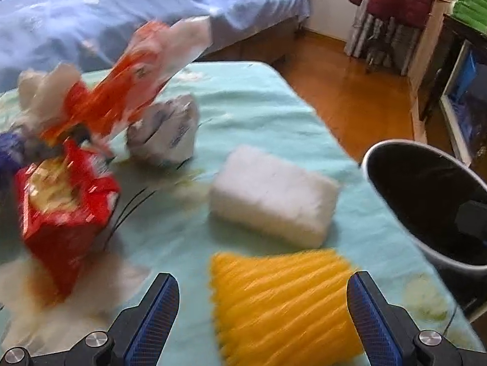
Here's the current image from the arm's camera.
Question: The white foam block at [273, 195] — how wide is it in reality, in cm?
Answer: 5.2 cm

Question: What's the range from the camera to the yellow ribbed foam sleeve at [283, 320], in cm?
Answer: 12.8 cm

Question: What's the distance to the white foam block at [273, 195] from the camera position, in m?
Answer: 0.194 m

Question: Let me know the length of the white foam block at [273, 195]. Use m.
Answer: 0.080 m

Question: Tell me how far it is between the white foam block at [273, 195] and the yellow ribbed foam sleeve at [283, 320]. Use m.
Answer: 0.086 m

